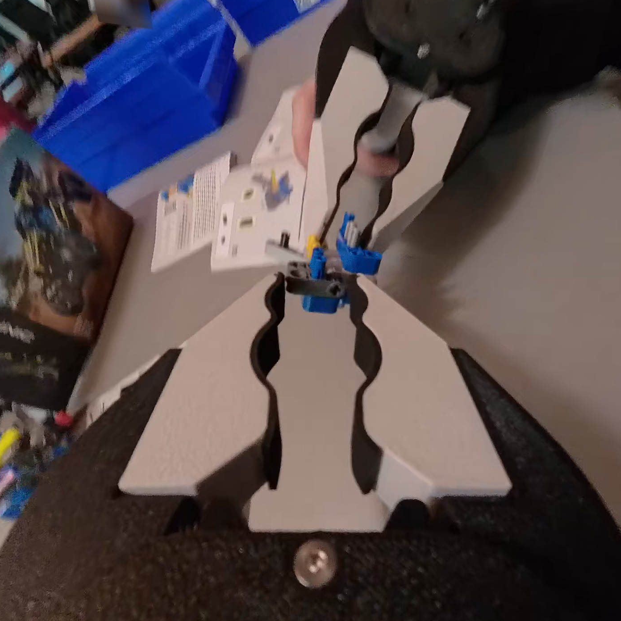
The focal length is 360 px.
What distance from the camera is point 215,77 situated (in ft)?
1.53

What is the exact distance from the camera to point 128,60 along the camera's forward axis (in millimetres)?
597

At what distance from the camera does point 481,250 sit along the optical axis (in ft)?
0.69

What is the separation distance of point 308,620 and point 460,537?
2.7 centimetres

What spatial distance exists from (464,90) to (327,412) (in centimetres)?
18.5

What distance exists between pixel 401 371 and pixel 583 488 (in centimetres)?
4.0

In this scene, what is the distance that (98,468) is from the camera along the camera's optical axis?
0.07m

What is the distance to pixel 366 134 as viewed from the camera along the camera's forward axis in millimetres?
221

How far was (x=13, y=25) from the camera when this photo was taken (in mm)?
2883

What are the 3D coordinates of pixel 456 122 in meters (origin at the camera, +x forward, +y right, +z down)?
(0.177, 0.073, -0.093)

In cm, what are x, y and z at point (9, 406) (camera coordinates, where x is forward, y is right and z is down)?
(26.4, -21.6, 6.9)

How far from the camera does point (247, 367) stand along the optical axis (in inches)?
3.51

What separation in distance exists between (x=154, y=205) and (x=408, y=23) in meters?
0.38

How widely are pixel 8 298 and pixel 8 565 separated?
1.095ft

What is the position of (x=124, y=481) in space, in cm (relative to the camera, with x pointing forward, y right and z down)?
(6.5, -3.3, 3.1)

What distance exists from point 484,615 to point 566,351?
0.16 metres

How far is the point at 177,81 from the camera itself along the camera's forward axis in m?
0.43

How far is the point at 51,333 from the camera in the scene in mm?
332
